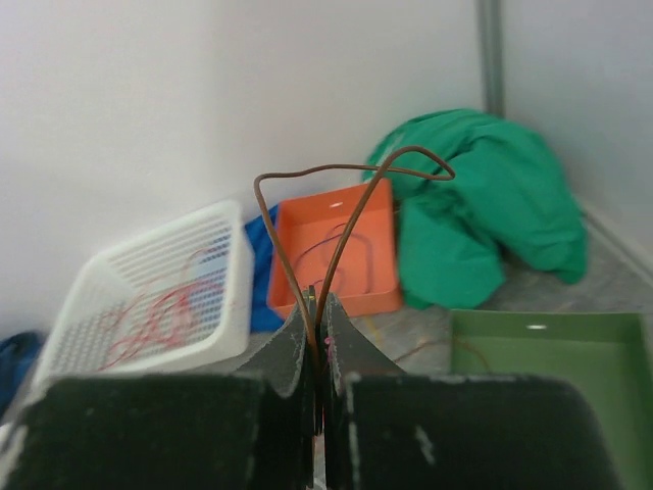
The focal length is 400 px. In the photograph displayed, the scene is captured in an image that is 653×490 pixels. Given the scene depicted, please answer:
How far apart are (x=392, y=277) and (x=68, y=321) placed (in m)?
0.536

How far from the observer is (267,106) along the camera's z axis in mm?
623

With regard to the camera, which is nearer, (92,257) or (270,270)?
(270,270)

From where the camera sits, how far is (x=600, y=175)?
0.532 metres

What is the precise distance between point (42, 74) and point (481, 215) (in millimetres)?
591

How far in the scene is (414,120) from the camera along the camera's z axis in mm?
672

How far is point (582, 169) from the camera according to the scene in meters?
0.566

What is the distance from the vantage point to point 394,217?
0.610 metres

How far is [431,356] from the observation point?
0.501 m

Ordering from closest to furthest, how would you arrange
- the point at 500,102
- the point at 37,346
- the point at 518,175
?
the point at 518,175
the point at 500,102
the point at 37,346

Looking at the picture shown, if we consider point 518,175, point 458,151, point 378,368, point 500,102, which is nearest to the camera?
point 378,368

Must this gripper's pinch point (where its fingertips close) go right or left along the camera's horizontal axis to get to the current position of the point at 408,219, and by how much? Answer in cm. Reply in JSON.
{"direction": "right", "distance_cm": 10.7}

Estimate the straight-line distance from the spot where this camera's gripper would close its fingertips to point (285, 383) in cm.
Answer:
7.9

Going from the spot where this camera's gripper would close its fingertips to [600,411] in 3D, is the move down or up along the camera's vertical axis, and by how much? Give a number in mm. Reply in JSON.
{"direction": "down", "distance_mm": 148}

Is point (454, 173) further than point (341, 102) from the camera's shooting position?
No

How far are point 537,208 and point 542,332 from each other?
0.142 m

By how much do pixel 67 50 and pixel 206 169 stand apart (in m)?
0.243

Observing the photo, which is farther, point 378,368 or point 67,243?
point 67,243

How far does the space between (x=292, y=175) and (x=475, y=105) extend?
354mm

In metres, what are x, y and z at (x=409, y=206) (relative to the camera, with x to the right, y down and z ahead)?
(0.128, -0.059, 0.600)

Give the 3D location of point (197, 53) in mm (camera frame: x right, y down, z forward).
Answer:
(-175, -265, 546)

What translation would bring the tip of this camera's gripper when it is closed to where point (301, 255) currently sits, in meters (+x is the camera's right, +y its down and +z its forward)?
(-0.037, -0.004, 0.525)

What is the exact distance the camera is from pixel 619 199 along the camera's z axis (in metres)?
0.515

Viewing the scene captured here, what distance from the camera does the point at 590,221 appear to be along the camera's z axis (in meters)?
0.555

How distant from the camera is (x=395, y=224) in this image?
0.609m

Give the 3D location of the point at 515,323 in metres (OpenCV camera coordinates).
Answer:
(0.215, 0.087, 0.445)

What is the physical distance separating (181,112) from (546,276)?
0.563 metres
